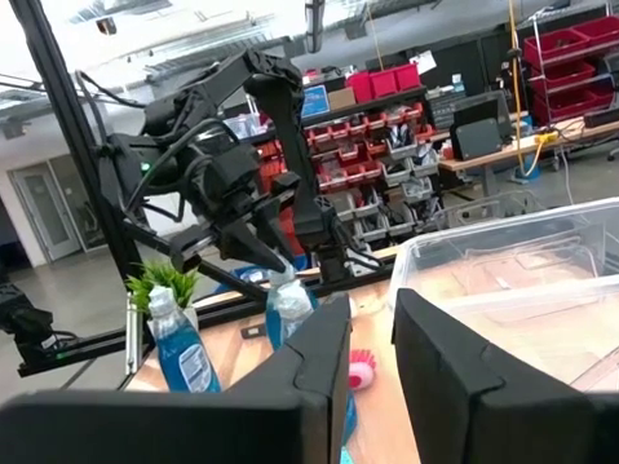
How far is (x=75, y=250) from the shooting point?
5261mm

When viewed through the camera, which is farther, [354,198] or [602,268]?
[354,198]

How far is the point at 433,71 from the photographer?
183.01 inches

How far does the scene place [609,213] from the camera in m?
0.40

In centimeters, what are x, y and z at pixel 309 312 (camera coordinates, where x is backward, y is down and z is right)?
(-39.9, 7.7, 0.1)

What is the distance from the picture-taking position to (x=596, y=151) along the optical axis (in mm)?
4465

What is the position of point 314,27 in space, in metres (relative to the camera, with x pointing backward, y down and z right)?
(-4.671, -2.291, 0.065)

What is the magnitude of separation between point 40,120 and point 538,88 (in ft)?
18.45

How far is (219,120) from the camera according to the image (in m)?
0.50

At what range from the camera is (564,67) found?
4.37 m

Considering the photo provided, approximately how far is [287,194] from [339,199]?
1.88 metres

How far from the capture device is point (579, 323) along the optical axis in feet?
0.90

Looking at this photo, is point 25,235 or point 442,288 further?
point 25,235

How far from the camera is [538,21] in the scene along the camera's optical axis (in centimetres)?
445.9

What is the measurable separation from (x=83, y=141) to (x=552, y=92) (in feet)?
16.08

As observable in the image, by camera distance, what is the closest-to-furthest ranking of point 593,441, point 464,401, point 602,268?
point 593,441, point 464,401, point 602,268

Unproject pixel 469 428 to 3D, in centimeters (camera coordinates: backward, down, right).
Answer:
(-6.0, 2.9, 2.4)

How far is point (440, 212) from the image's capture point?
241.3cm

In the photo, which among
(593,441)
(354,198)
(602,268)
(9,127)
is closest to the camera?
(593,441)

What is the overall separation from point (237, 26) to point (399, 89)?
3244 millimetres

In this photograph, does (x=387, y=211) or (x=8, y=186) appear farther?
(x=8, y=186)

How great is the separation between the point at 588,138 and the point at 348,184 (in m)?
1.32

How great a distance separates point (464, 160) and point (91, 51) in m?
4.08
